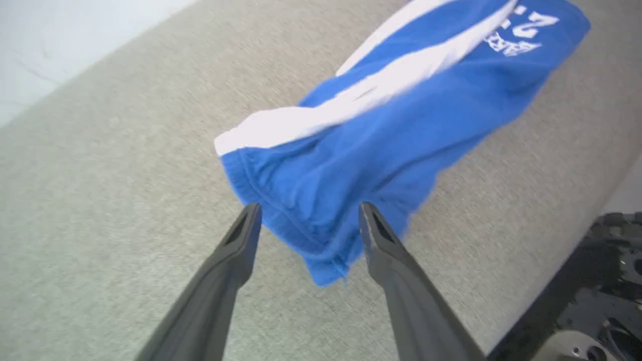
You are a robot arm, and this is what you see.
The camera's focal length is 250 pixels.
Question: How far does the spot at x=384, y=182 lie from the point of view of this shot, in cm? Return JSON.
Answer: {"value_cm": 15.1}

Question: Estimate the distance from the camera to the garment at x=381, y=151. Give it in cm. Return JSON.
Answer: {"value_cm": 14.6}

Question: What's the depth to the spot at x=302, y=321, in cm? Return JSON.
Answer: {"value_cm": 15.5}

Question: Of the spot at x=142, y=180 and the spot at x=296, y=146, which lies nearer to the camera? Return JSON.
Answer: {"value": "spot at x=296, y=146"}

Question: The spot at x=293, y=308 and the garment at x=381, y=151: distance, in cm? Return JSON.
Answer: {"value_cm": 11.4}

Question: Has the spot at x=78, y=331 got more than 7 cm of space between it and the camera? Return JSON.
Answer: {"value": true}

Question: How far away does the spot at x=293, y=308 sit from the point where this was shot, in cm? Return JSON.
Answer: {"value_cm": 15.7}

